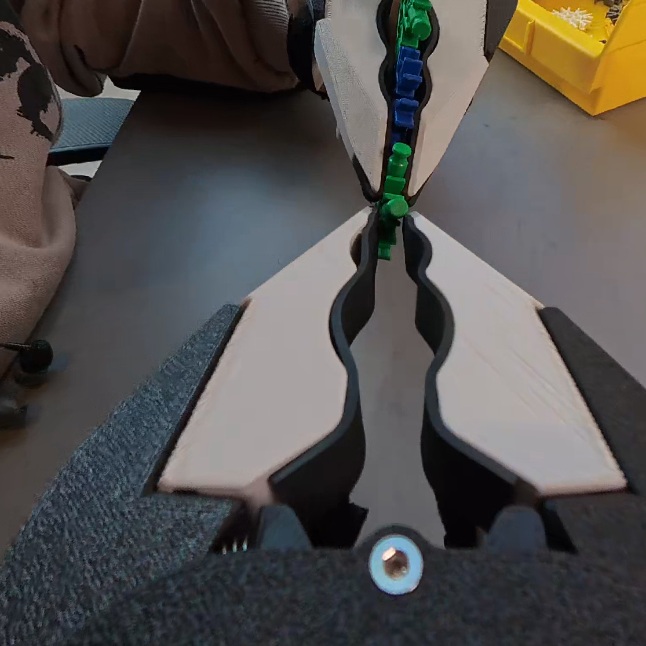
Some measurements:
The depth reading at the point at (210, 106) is 35.2 centimeters.
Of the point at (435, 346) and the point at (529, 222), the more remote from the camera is the point at (529, 222).
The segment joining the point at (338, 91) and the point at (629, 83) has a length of 23.6 centimeters.
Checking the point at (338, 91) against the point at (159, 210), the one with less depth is the point at (338, 91).
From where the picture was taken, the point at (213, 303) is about 25.0 centimeters away.
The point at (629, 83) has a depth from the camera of 26.1 centimeters.
